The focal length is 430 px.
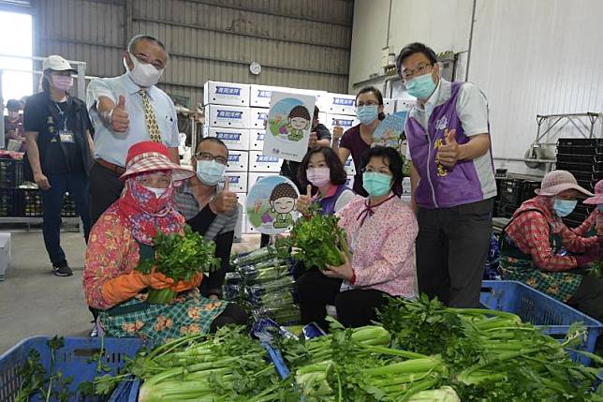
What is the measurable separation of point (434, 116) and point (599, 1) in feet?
16.8

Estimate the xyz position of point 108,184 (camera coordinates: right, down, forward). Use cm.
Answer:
(-128, -11, 289)

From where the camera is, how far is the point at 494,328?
168 cm

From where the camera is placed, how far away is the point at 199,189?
287cm

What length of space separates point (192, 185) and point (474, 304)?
1.88m

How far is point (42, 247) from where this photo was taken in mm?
5738

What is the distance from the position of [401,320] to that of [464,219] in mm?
1084

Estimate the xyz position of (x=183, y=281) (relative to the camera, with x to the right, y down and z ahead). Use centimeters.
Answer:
(-52, 36, 192)

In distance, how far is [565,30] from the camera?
6.50m

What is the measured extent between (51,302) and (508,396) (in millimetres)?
3959

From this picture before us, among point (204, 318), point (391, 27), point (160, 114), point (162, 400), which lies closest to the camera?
point (162, 400)

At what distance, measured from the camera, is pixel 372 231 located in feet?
8.44

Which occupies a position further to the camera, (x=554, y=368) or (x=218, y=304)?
(x=218, y=304)

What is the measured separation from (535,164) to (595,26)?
6.82 feet

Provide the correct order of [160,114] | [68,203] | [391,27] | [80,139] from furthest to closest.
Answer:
[391,27] → [68,203] → [80,139] → [160,114]

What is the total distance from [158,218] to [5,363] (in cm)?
84

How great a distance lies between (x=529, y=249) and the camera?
3.10m

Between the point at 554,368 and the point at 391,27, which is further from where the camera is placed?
the point at 391,27

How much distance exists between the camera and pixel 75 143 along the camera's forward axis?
4418 mm

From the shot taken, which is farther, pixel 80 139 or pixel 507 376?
pixel 80 139

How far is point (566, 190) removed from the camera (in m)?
3.11

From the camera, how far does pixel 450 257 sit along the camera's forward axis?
2574 millimetres

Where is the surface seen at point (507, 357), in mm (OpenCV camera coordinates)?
(699, 530, 1472)
